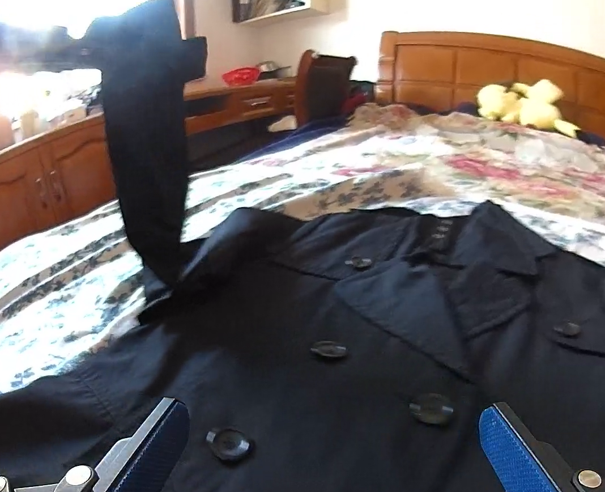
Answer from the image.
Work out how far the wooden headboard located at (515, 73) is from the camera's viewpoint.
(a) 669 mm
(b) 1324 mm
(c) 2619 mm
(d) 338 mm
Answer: (b) 1324 mm
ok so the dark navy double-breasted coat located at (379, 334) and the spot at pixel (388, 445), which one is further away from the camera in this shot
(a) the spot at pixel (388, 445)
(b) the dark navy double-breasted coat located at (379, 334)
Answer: (b) the dark navy double-breasted coat located at (379, 334)
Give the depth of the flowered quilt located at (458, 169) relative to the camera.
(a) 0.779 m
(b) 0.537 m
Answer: (a) 0.779 m
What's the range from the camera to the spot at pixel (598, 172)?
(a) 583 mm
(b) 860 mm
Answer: (b) 860 mm
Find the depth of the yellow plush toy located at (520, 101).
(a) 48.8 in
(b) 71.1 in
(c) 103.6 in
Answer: (a) 48.8 in
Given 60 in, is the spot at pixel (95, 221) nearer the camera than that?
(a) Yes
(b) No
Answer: (a) Yes
